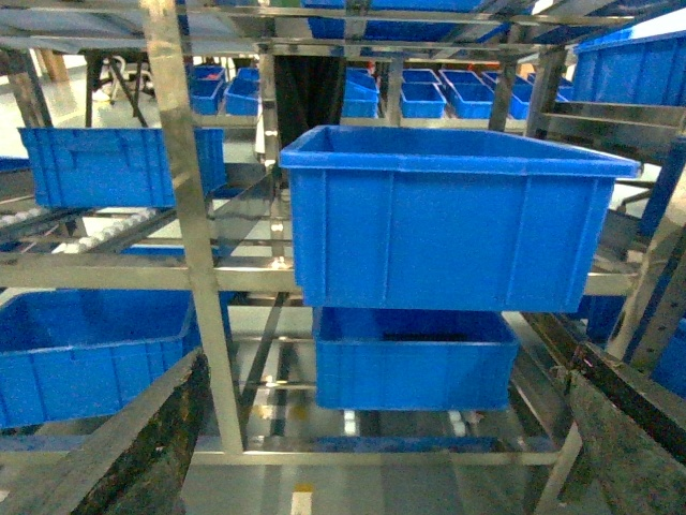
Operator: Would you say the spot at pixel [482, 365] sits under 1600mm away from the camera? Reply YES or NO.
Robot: YES.
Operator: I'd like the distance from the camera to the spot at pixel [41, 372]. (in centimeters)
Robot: 83.0cm.
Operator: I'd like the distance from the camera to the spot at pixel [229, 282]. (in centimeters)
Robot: 63.7cm.
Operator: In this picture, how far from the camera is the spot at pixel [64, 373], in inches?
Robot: 33.2in.
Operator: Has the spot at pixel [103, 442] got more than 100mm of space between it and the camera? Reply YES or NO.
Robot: NO.
